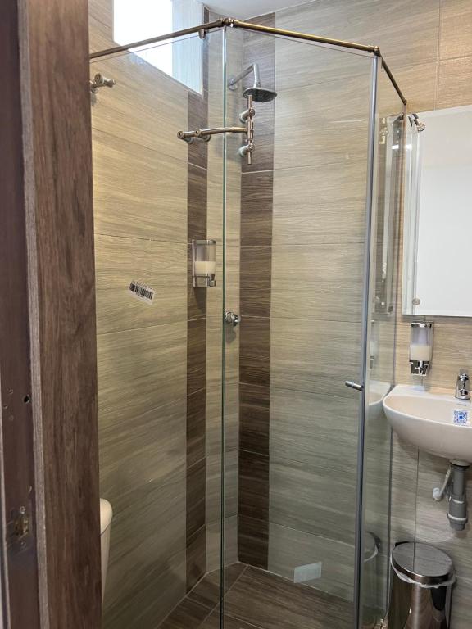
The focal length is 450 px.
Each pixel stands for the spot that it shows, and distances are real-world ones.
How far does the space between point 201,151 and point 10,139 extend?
3.73ft

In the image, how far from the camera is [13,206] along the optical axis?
515mm

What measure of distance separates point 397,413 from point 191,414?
0.76m

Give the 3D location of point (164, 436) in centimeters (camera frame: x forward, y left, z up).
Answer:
(167, 26, -45)

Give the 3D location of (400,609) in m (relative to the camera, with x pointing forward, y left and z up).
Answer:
(1.78, -0.65, -1.16)

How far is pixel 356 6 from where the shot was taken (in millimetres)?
1862

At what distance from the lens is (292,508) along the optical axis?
191 cm

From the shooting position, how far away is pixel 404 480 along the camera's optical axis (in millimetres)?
1923

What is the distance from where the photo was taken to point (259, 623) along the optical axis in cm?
183

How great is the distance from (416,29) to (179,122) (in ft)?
3.38

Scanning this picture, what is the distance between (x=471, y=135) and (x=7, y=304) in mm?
1802

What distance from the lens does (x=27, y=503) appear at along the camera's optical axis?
0.54m

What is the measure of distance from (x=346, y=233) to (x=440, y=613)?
1.51 metres

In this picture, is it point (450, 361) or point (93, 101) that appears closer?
point (93, 101)

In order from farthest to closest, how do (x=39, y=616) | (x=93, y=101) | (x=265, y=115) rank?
(x=265, y=115) → (x=93, y=101) → (x=39, y=616)

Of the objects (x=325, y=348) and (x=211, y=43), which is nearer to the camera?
(x=211, y=43)

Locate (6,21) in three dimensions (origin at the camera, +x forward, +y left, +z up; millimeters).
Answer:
(500, 253, 324)

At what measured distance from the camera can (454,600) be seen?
1.84 meters

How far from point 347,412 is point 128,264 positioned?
993mm

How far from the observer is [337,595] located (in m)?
1.80

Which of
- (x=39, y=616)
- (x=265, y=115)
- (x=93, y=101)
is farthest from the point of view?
(x=265, y=115)

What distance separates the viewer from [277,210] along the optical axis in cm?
178
